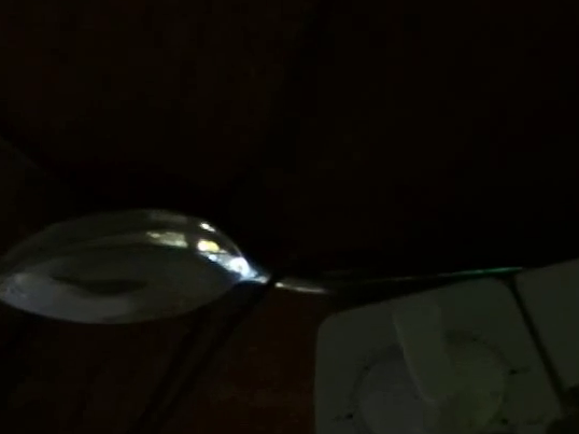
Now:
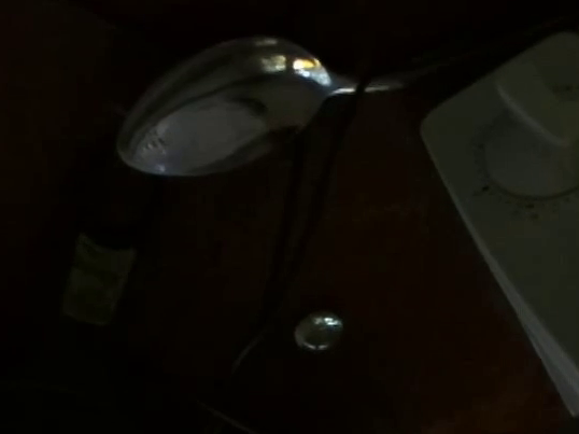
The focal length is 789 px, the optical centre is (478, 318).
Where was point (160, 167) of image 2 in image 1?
[33, 304]
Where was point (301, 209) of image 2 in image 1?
[187, 376]
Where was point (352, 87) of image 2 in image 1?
[265, 279]
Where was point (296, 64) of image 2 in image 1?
[201, 246]
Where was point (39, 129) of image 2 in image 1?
out of view
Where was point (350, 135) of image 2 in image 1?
[257, 320]
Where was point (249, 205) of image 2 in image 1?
[131, 359]
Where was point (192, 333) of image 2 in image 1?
out of view
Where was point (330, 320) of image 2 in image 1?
out of view
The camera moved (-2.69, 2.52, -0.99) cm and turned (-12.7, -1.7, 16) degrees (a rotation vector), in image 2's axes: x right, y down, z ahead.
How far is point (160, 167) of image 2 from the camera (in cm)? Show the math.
Same point in image 1: (33, 304)
Lens distortion: small
Corrected for the turn = (33, 304) rotated by (12.7, 1.7, -16) degrees = (47, 251)
Disparity in x = 47 − 160 = -113 px
Pixels from centre = 47 − 478 = -431 px
Depth = (focal length × move right − pixels from centre × move ahead) / disparity = (789 × (-2.69) − (-431) × (-0.99)) / (-113) = (-2122.41 − 426.69) / (-113) = -2549.1 / (-113) = 22.6 cm
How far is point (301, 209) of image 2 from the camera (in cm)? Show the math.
Same point in image 1: (187, 376)
Lens distortion: small
Corrected for the turn = (187, 376) rotated by (12.7, 1.7, -16) degrees = (217, 277)
Disparity in x = 217 − 301 = -84 px
Pixels from centre = 217 − 478 = -261 px
Depth = (focal length × move right − pixels from centre × move ahead) / disparity = (789 × (-2.69) − (-261) × (-0.99)) / (-84) = (-2122.41 − 258.39) / (-84) = -2380.8 / (-84) = 28.3 cm
